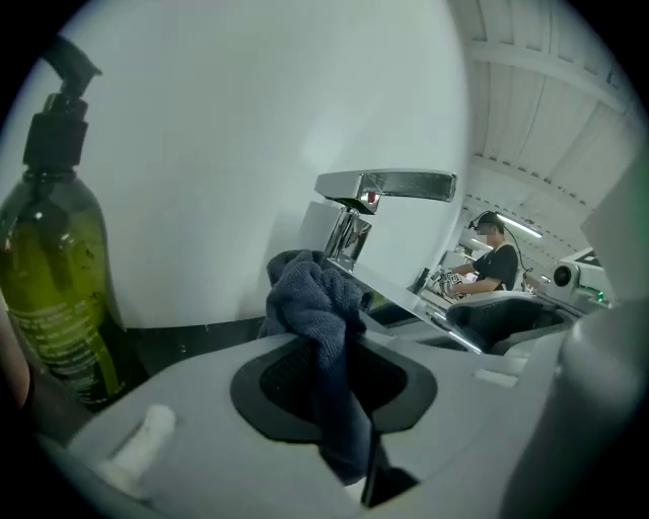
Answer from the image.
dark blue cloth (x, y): column 322, row 322
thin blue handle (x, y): Thin blue handle not visible
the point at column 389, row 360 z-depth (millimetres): 63
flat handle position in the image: column 389, row 187
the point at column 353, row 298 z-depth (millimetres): 99
